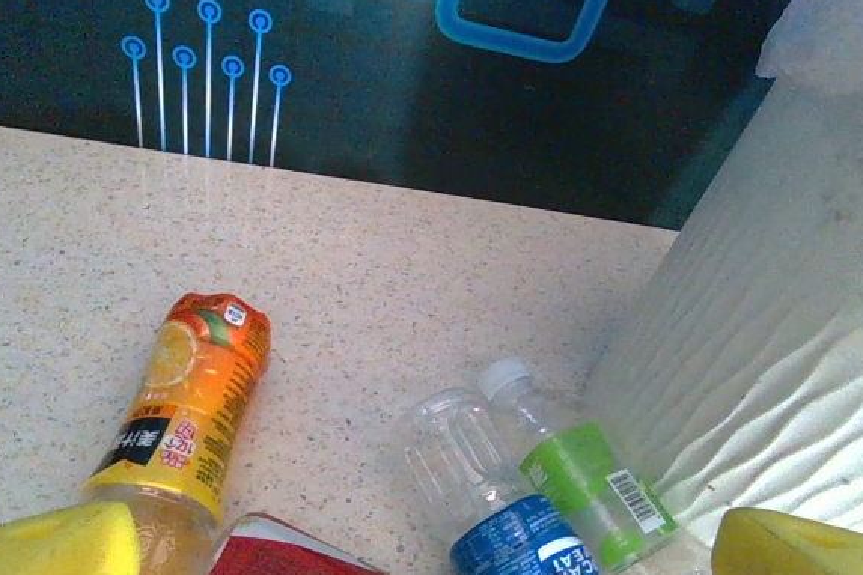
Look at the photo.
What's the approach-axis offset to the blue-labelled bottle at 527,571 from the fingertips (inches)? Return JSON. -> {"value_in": 4.8}
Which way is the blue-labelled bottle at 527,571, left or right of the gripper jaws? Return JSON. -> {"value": "right"}
